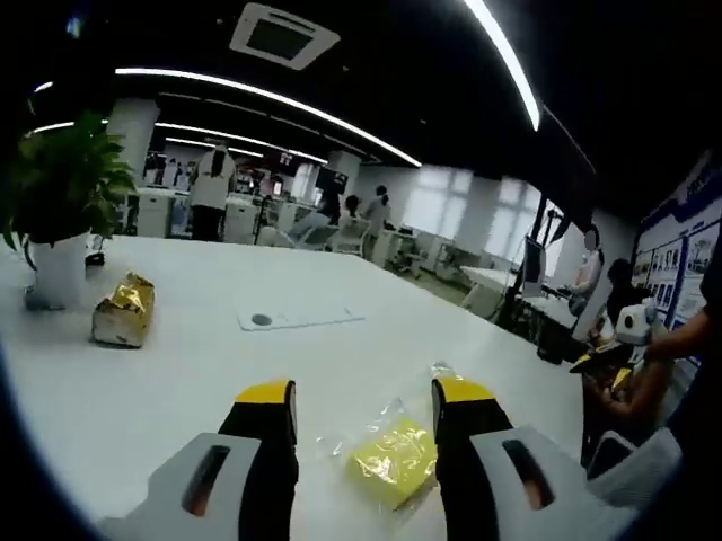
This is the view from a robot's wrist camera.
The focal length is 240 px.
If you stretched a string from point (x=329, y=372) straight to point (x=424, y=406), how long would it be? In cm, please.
Just about 15.3 cm.
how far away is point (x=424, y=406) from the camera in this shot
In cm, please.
The camera is 30.7 cm from point (x=424, y=406).
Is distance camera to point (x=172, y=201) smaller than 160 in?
yes
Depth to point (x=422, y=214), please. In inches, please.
Depth: 212.6 in.
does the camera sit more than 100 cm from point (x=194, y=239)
yes
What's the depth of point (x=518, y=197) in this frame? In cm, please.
It's roughly 393.1 cm from the lens.
